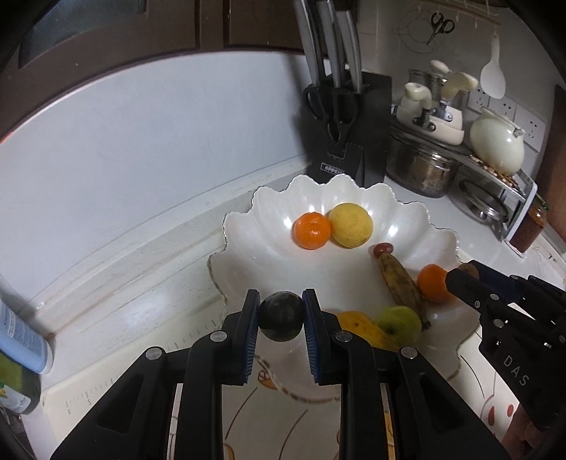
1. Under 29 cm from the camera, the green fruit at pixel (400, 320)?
yep
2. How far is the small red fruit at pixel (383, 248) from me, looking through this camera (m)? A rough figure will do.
0.26 m
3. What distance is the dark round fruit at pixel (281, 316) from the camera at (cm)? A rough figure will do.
11 cm
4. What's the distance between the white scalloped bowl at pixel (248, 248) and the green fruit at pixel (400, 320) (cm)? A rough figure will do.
17 cm
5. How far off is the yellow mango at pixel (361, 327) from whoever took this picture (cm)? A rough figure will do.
15 cm
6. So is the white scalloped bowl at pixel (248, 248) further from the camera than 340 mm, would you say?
nope
